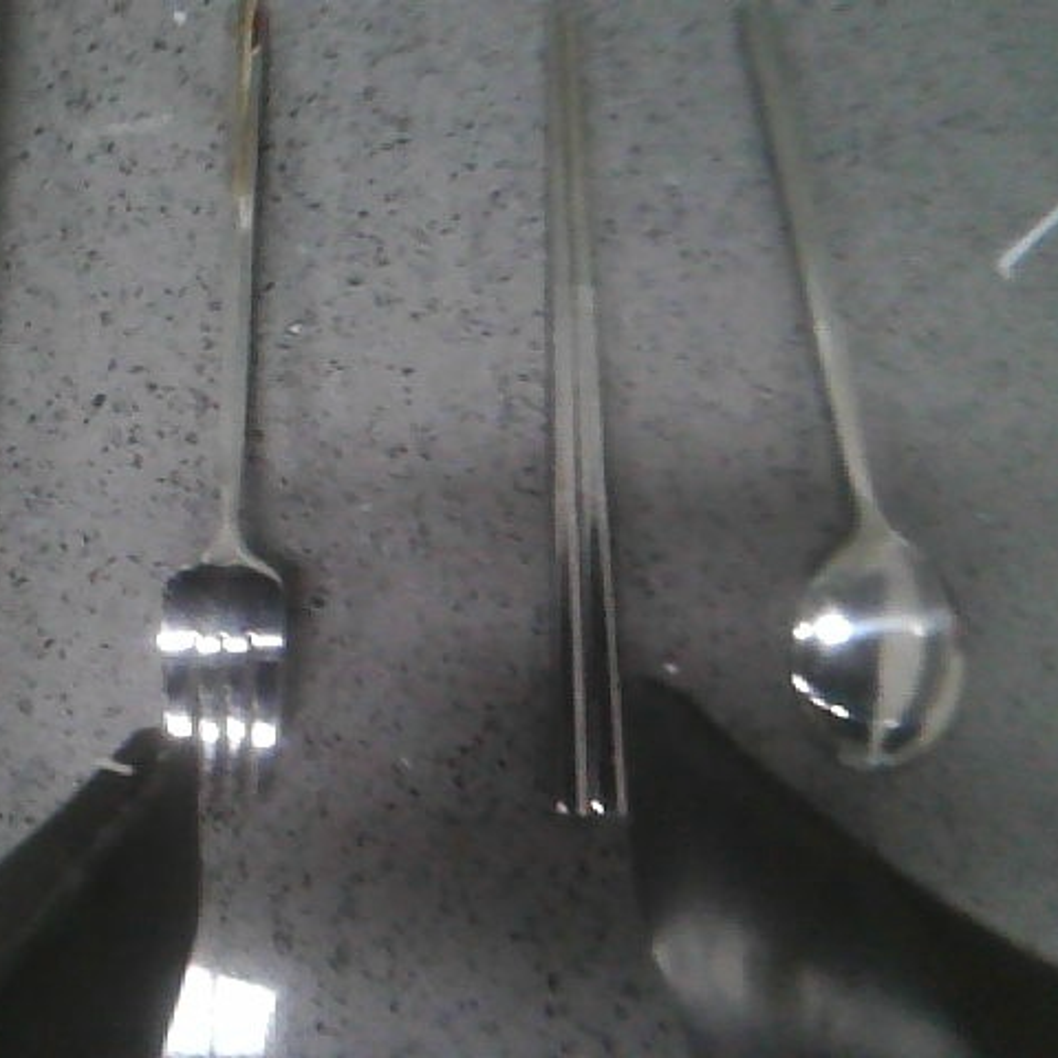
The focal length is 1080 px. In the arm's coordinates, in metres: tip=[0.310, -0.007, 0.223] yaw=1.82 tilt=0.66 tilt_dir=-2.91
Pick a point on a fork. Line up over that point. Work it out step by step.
Fork: at (223, 605)
Where the gripper would land: (420, 822)
Offset right in the picture ≈ -0.039 m
Offset up in the picture ≈ 0.044 m
Picture right, in the arm's axes = (cos(yaw), sin(yaw)) = (cos(1.82), sin(1.82)) = (-0.247, 0.969)
Picture up, in the arm's axes = (-sin(yaw), cos(yaw)) = (-0.969, -0.247)
Move = offset right × picture right + offset up × picture up = -0.039 × (-0.247, 0.969) + 0.044 × (-0.969, -0.247) = (-0.033, -0.049) m
New position = tip + move = (0.310, -0.007) + (-0.033, -0.049) = (0.277, -0.056) m
Distance to move = √((-0.033)² + (-0.049)²) = 0.059 m
Already lined up (within 0.02 m)? 0.059 ≥ 0.02, so no
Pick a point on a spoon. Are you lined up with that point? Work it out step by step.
Spoon: at (876, 633)
Where the gripper would land: (420, 822)
Offset right in the picture ≈ 0.099 m
Offset up in the picture ≈ 0.038 m
Picture right, in the arm's axes = (cos(yaw), sin(yaw)) = (cos(1.82), sin(1.82)) = (-0.247, 0.969)
Picture up, in the arm's axes = (-sin(yaw), cos(yaw)) = (-0.969, -0.247)
Move = offset right × picture right + offset up × picture up = 0.099 × (-0.247, 0.969) + 0.038 × (-0.969, -0.247) = (-0.061, 0.087) m
New position = tip + move = (0.310, -0.007) + (-0.061, 0.087) = (0.249, 0.080) m
Distance to move = √((-0.061)² + 0.087²) = 0.106 m
Lined up (within 0.02 m)? 0.106 ≥ 0.02, so no
